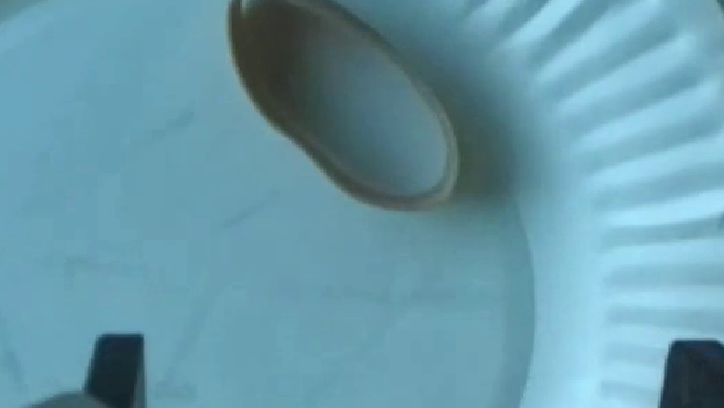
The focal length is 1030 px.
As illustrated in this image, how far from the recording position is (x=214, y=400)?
221 mm

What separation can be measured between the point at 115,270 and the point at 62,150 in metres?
0.028

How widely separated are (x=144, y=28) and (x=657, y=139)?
9.8 cm

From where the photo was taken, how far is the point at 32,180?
20.9 cm

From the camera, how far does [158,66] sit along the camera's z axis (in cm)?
20.2

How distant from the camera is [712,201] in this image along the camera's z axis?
0.639 feet

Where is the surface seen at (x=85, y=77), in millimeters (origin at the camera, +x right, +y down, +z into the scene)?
(-56, -26, 203)

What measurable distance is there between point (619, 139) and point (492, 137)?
0.023m

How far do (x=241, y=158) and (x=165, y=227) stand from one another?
0.072ft

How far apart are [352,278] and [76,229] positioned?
0.194 feet

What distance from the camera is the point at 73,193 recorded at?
209 millimetres

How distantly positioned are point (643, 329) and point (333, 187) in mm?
65

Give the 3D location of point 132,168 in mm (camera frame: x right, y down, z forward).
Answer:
(-47, -7, 207)

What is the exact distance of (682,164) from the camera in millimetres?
195

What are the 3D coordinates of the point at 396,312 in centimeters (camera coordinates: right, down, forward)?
(0.7, 2.2, 21.4)

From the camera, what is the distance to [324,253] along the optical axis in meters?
0.211

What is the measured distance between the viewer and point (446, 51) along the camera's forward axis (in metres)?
0.199

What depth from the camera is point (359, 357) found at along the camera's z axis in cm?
21.7
